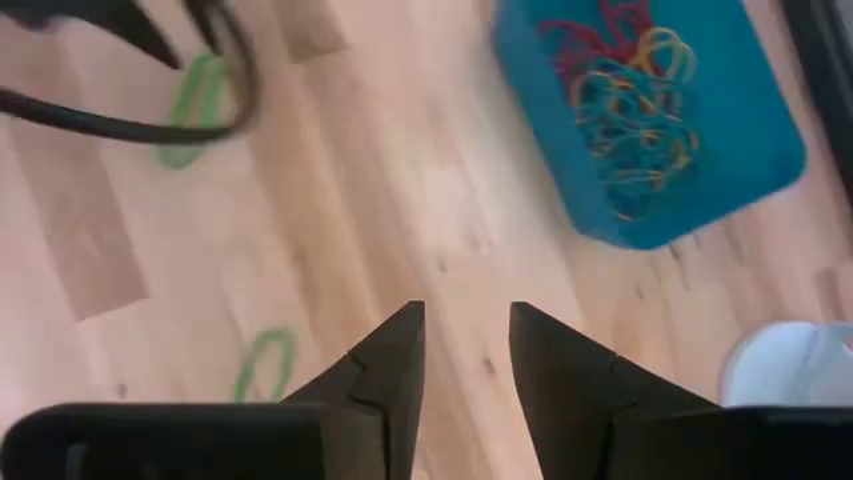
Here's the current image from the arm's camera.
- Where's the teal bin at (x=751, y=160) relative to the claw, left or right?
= right
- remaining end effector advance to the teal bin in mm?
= 173
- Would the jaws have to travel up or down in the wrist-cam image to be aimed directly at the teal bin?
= up
